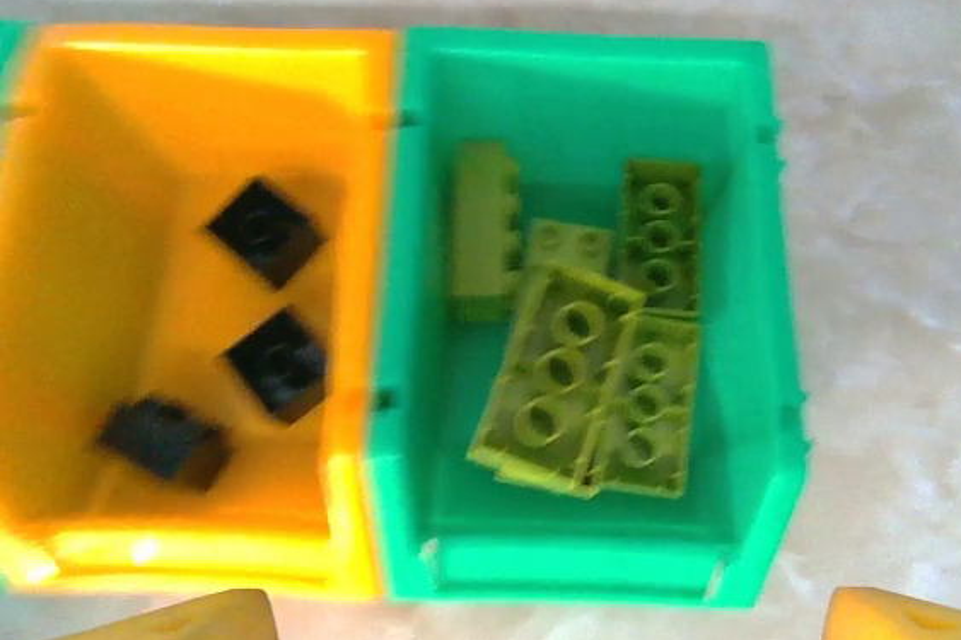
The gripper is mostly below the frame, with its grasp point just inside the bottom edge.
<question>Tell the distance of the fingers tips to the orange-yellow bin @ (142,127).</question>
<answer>Roughly 9.8 in.</answer>
